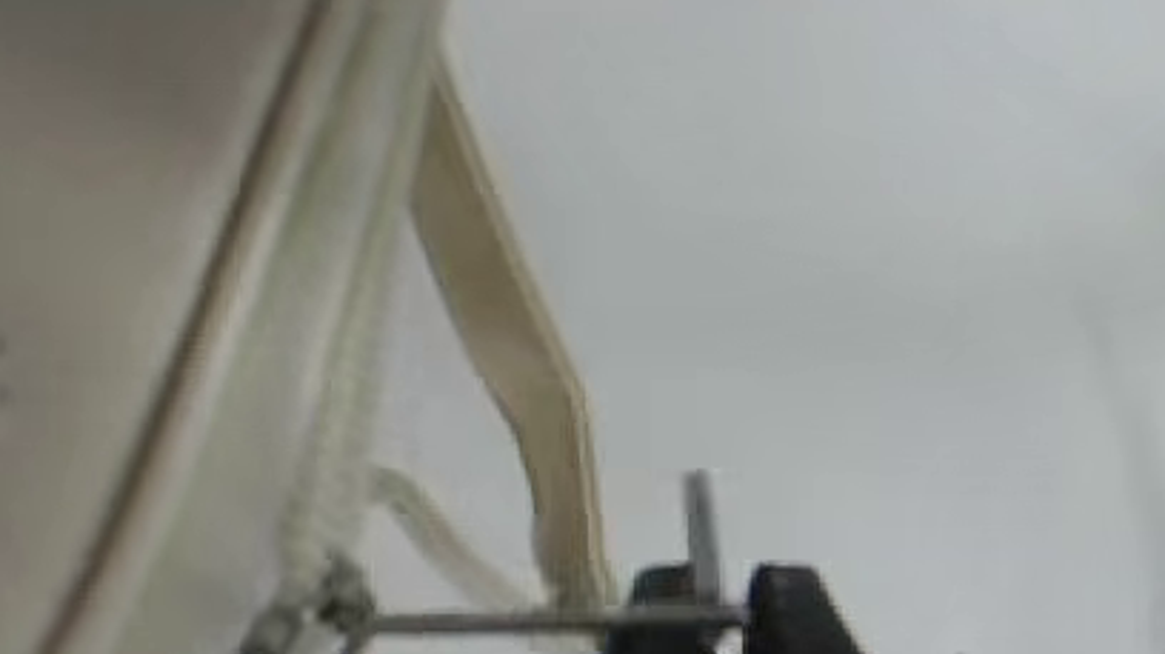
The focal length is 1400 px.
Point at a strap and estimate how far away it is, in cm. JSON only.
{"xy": [489, 295], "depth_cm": 25.8}
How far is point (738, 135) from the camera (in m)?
0.28
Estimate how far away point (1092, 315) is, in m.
0.29
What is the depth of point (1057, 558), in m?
0.28
